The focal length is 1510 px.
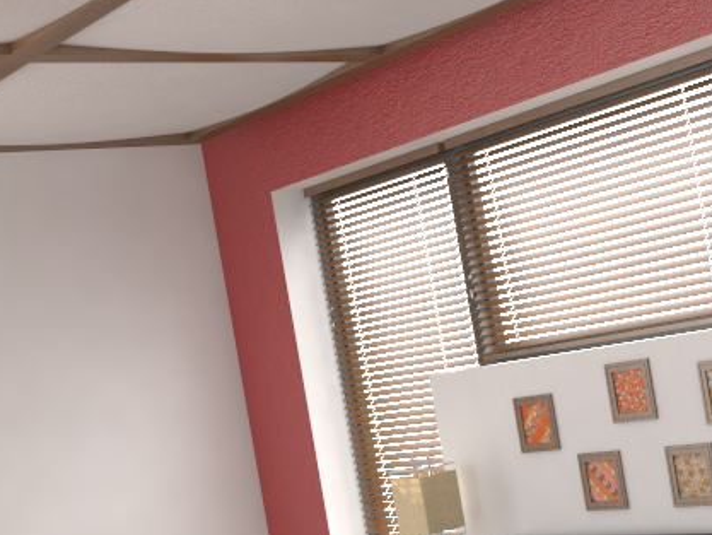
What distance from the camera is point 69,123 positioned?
5684mm

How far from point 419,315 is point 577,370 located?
126cm

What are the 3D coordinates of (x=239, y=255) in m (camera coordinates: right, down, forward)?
(-0.52, -0.05, 6.98)

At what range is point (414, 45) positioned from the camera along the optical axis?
17.9 feet

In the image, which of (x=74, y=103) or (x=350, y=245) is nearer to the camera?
(x=74, y=103)

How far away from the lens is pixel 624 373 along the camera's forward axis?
16.3ft

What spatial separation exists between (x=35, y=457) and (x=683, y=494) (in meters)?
2.90

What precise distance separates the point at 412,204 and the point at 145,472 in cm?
170

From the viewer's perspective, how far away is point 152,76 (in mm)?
5246

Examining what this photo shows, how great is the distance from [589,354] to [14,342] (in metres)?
2.61

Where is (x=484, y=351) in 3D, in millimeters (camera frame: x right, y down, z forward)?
(509, 332, 5996)

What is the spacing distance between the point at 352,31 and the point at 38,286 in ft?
7.39

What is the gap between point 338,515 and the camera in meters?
6.66

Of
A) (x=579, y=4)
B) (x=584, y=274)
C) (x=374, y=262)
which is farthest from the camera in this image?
(x=374, y=262)

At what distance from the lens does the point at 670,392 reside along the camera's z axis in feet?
15.8

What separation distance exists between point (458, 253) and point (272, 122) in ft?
3.73

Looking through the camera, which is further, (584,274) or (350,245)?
(350,245)

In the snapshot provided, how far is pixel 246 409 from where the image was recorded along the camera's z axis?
7060 mm

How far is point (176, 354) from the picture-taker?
6.90 meters

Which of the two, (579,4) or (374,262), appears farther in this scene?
(374,262)

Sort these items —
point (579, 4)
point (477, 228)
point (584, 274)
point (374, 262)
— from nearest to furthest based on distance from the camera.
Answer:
point (579, 4), point (584, 274), point (477, 228), point (374, 262)

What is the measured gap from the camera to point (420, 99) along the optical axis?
584 cm

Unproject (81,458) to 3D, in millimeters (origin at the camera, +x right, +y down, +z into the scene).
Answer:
(-1171, 821, 6549)
